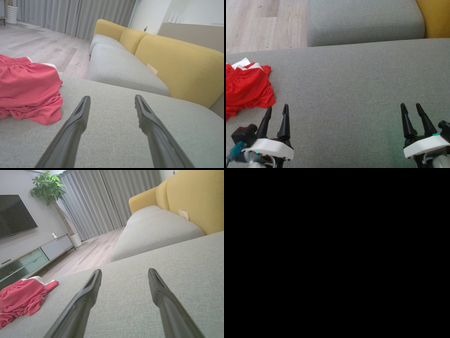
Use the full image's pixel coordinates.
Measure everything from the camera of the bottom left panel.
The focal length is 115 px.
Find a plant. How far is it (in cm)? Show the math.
Pixel: (48, 186)
Opposite edges: (31, 195), (60, 182)
Size in pixels = sqrt((60 - 31)^2 + (195 - 182)^2) = 32 px
Physical size: about 79.3 cm
Distance from the camera = focal length * physical size / size in pixels = 115 * 79.3 / 32 = 285.0 cm
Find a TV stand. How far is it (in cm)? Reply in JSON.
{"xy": [20, 263], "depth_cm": 188.1}
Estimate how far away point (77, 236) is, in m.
3.518
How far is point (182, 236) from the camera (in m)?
0.599
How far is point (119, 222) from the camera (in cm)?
384.4
